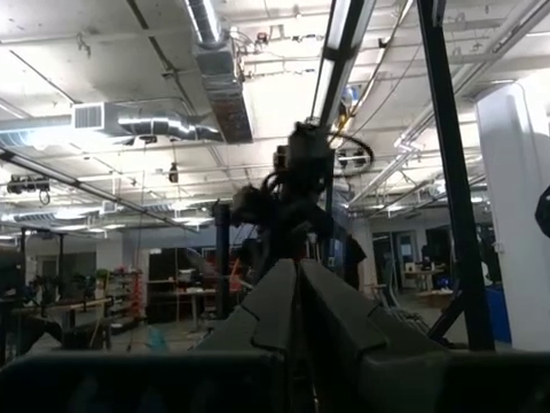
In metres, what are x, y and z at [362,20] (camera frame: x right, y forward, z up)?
(0.368, 1.575, 0.785)

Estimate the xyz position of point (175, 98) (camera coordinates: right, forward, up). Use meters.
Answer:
(-0.888, 3.285, 0.965)

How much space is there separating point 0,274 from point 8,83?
7.006ft

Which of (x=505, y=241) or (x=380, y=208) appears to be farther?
(x=380, y=208)

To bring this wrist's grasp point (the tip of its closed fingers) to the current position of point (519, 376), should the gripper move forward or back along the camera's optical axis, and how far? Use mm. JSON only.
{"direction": "back", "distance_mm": 74}

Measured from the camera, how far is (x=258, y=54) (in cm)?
273.7

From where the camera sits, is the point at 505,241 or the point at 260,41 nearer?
the point at 260,41

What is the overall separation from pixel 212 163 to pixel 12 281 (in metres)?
2.631

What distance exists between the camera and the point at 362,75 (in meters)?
3.026

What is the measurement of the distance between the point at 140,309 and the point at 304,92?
3.476 meters

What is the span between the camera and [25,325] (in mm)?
3632

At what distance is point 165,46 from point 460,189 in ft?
8.249

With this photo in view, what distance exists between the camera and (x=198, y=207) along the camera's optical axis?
17.066 feet

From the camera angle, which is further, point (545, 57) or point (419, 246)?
point (419, 246)

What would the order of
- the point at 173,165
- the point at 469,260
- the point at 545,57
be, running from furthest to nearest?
the point at 173,165 → the point at 545,57 → the point at 469,260

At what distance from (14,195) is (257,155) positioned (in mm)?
3259

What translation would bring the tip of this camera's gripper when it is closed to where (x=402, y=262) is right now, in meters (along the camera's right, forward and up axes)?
(1.600, 4.612, -0.683)

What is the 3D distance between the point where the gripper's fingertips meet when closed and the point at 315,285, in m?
0.024

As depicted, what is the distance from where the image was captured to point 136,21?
2.438 meters

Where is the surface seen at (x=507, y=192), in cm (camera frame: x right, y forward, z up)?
(195.6, 317.5, 12.0)

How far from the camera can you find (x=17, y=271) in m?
3.978

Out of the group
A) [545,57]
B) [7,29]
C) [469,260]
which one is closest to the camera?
[469,260]

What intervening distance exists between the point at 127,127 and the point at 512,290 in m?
3.548

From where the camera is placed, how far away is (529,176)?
9.794 ft

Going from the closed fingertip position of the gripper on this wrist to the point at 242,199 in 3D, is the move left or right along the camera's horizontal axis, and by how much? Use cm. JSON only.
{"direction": "left", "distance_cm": 5.3}

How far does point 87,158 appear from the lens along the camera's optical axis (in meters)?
4.355

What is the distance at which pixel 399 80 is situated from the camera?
10.316 ft
